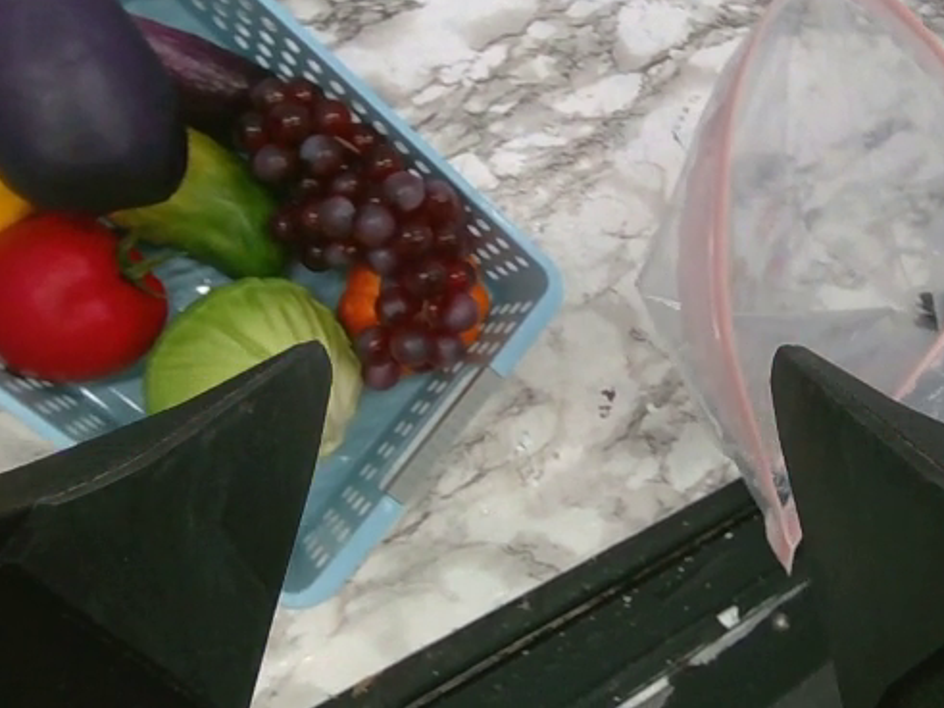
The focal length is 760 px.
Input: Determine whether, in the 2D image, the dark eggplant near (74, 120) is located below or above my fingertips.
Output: above
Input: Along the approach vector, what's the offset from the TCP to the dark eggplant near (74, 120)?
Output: around 5.8 inches
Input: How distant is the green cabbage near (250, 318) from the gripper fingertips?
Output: around 9.7 inches
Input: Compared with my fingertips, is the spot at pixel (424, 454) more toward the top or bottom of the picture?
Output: bottom
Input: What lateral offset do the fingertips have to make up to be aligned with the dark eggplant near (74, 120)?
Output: left 7.5 inches
